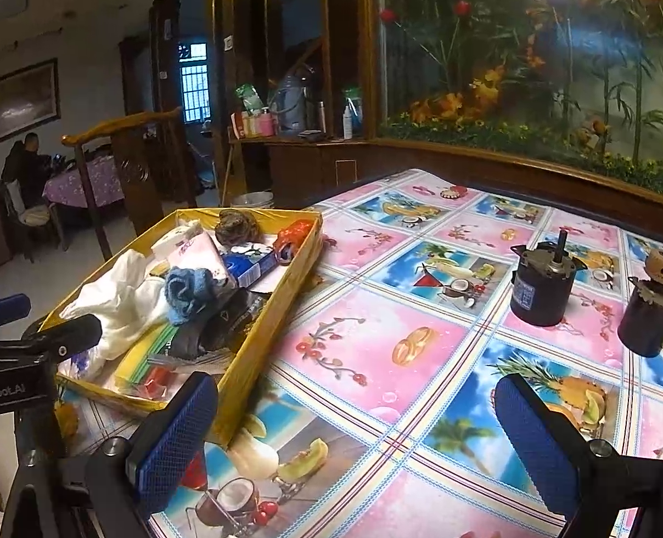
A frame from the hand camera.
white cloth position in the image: (114,304)
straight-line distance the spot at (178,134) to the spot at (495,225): 1101 millimeters
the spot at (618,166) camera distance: 895 millimeters
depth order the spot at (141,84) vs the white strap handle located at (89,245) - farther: Not in frame
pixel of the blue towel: (191,293)
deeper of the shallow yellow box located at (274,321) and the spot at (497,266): The spot at (497,266)
